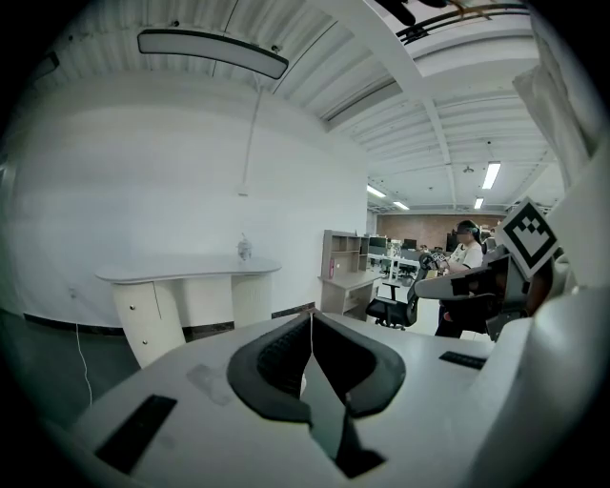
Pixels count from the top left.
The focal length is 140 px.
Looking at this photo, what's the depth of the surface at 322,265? 1829 millimeters or so.
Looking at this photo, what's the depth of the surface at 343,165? 1915 millimeters or so.
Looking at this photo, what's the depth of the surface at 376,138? 1863 millimeters or so.
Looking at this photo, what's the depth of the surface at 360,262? 2222 millimeters or so.
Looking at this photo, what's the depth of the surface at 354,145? 2024 millimeters or so.
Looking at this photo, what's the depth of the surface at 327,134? 1679 millimeters or so.
